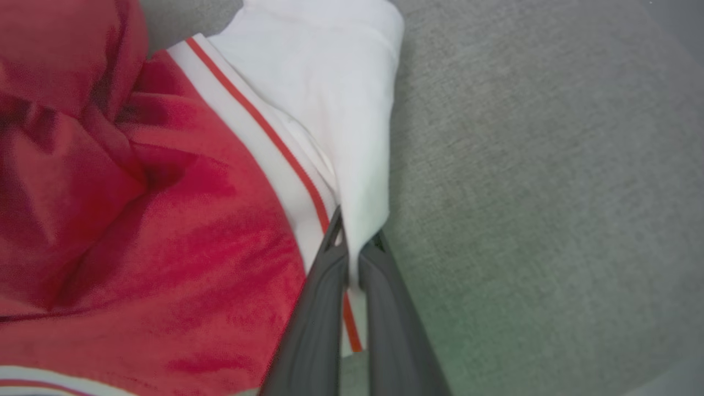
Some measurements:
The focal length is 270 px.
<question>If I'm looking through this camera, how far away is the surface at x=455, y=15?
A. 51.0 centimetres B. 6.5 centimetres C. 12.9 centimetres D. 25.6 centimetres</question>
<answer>C</answer>
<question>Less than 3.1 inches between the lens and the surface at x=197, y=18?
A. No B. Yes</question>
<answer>A</answer>
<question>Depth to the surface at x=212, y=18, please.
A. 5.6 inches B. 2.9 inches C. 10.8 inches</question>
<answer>A</answer>
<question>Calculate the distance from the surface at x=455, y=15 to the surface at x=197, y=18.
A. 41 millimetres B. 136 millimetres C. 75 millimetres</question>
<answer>B</answer>
